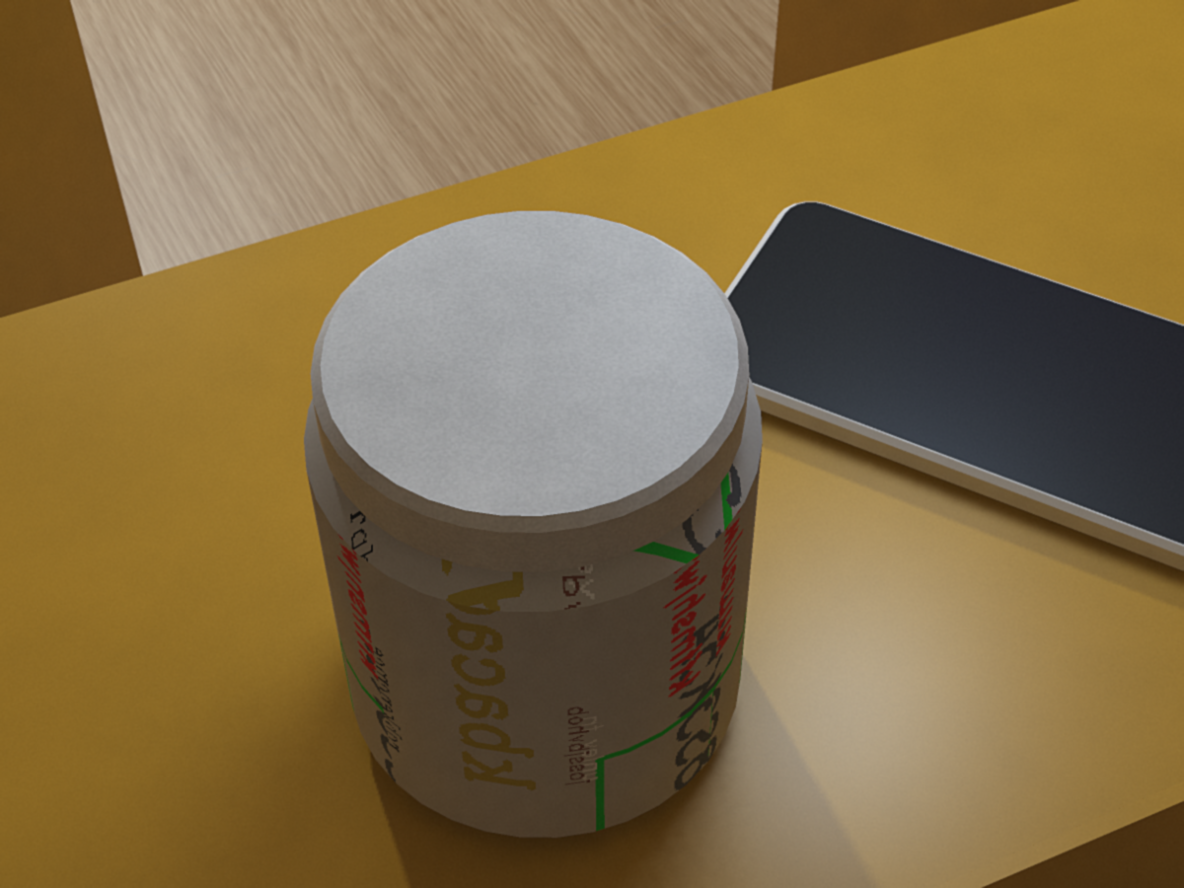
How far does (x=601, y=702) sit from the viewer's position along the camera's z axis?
353 mm

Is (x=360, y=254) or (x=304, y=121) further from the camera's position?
(x=304, y=121)

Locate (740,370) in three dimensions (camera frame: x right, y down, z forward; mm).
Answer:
(27, -13, 337)

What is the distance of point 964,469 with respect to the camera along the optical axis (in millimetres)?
450

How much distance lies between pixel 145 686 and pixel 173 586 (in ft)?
0.090

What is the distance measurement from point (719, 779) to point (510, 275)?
12.3 cm

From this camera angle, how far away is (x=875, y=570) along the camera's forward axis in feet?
1.441

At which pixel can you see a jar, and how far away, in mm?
(537, 516), 316 mm

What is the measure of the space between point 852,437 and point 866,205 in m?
0.089

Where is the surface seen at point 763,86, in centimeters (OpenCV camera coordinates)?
(10.0, -20.8, 109.6)

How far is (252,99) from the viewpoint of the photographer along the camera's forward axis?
3.583 feet

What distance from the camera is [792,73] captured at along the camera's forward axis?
34.87 inches

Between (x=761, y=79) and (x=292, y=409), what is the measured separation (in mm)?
681

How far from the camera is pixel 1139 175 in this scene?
0.528m

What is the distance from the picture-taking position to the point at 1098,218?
517mm

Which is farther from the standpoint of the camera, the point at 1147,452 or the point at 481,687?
the point at 1147,452

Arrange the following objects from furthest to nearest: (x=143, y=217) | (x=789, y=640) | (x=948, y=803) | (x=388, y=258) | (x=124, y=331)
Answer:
(x=143, y=217) > (x=124, y=331) > (x=789, y=640) > (x=948, y=803) > (x=388, y=258)

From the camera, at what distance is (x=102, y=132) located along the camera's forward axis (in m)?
0.703
